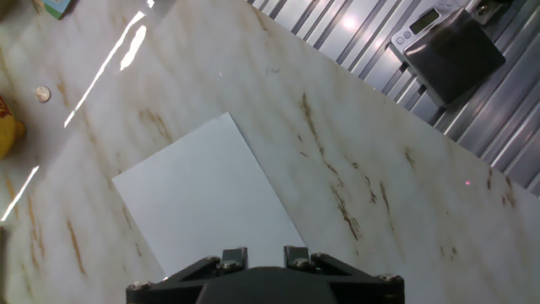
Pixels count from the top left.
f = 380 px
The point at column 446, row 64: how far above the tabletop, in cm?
1.5 cm.
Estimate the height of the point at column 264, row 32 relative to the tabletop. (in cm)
0.0 cm.
